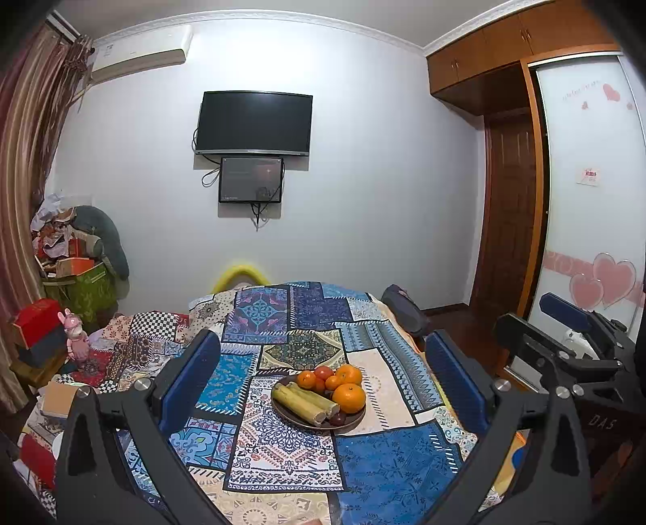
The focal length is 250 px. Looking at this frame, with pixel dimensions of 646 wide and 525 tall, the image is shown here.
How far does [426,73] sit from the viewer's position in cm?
160.9

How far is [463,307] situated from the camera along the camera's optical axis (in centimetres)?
224.7

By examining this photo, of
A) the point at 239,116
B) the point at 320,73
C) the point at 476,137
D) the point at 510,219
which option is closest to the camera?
the point at 239,116

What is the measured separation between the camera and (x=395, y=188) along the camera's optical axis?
5.828ft

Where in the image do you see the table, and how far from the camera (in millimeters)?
(396, 460), 299 millimeters

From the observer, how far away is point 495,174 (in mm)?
1814

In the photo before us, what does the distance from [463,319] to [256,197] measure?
6.920 ft

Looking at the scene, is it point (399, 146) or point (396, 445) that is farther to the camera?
point (399, 146)

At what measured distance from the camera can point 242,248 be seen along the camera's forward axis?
156.7cm

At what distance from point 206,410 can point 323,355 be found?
1.135 feet

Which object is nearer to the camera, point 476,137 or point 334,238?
point 334,238

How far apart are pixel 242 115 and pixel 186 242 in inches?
35.07

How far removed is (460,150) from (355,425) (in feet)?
7.622

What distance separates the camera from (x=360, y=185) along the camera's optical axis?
1692 millimetres

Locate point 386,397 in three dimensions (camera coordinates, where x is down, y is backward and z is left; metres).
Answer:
(0.300, -0.474, -0.138)

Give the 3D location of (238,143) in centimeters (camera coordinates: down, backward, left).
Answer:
(-71.9, -133.7, 52.7)

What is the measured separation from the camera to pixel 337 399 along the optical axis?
427 mm

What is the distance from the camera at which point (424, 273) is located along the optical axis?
6.714 feet

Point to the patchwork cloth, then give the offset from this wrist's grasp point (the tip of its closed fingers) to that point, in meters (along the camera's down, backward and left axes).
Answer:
(283, 444), offset (0.274, -0.198, 0.068)
